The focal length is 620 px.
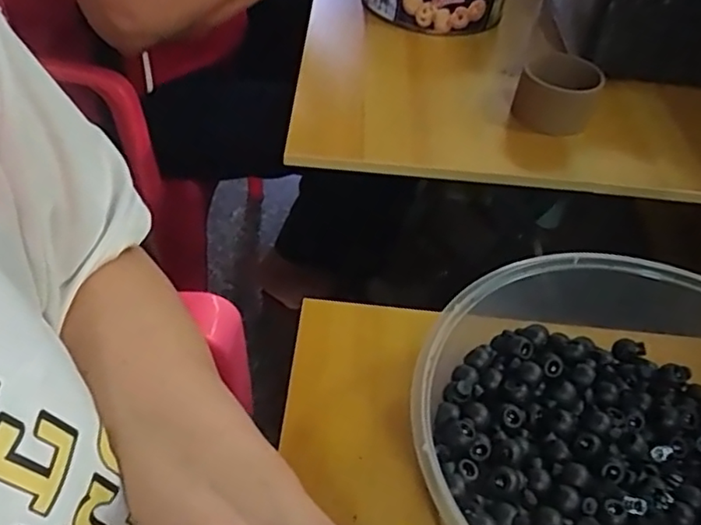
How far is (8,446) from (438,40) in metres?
0.733

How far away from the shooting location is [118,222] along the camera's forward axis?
1.113 ft

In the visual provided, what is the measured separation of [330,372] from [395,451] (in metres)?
0.074

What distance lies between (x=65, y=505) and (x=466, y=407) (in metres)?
0.197

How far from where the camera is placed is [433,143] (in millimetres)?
630

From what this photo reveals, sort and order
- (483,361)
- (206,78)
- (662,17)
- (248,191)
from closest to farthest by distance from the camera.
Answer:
(483,361) < (662,17) < (206,78) < (248,191)

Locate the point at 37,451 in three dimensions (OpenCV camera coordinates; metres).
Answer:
(-0.108, 0.066, 0.212)

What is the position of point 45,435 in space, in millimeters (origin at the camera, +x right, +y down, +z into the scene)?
(-108, 62, 217)

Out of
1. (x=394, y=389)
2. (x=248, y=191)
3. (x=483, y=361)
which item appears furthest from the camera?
(x=248, y=191)

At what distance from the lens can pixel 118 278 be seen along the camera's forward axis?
33.1 centimetres

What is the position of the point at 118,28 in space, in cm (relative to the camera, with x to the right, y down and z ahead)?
(-24.5, -24.6, 66.9)

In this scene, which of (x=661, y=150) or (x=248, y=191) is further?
(x=248, y=191)

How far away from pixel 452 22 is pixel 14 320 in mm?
733

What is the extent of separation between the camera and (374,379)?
0.408 m

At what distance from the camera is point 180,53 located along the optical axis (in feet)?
3.618

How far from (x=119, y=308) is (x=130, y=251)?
4.9 cm

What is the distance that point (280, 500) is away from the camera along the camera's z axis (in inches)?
9.13

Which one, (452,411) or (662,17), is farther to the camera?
(662,17)

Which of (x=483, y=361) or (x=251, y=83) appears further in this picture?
(x=251, y=83)

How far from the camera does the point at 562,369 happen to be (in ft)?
1.179

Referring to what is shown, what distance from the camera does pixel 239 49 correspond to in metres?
1.052

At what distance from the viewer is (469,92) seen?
2.361 feet

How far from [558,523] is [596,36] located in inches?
26.49
